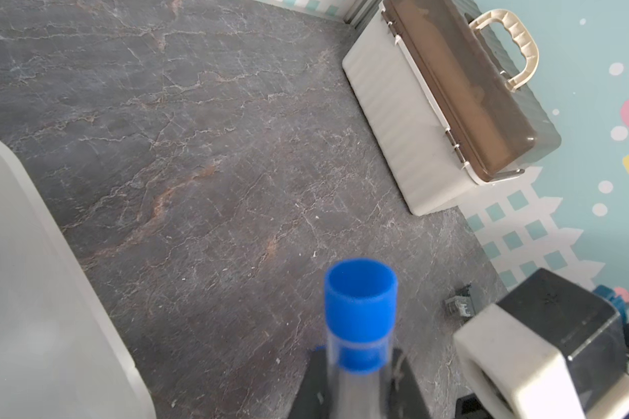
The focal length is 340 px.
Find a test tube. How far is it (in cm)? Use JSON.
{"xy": [359, 282], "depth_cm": 6.9}
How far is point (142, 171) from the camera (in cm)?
31.1
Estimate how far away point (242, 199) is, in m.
0.365
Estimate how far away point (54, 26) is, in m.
0.323
